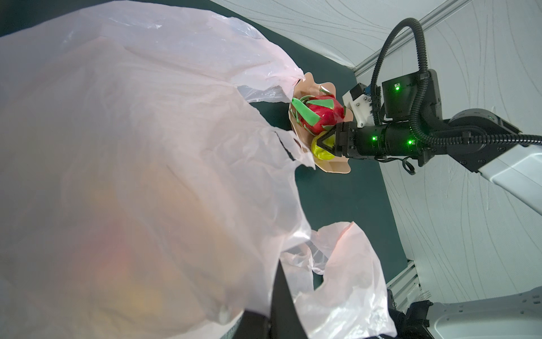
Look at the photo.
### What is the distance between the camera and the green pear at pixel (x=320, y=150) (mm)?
~431 millimeters.

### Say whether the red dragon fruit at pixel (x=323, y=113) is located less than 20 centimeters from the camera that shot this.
Nope.

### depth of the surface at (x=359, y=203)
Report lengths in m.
~0.574 meters.

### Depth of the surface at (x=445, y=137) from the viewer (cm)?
~26.5 centimeters.

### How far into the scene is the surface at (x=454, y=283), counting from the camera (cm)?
~58.3 centimeters.

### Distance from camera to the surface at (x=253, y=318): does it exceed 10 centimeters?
Nope.

